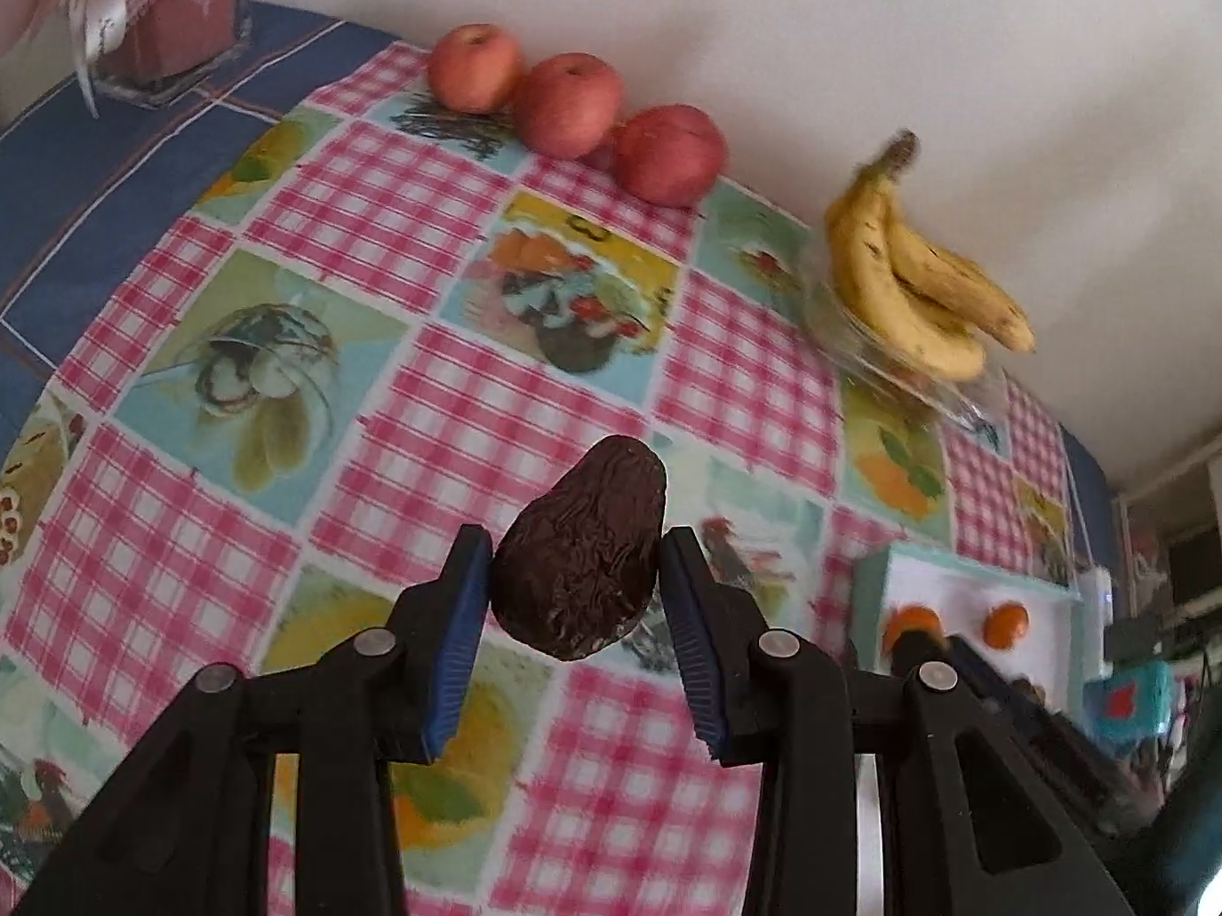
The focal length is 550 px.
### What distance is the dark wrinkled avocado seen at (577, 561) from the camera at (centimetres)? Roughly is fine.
It's roughly 11cm from the lens.

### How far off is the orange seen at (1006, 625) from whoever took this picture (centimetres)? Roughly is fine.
Around 26cm.

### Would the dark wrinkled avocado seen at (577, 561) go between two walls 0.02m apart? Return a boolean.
False

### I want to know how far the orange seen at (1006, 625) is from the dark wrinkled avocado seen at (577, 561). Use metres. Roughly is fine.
0.35m

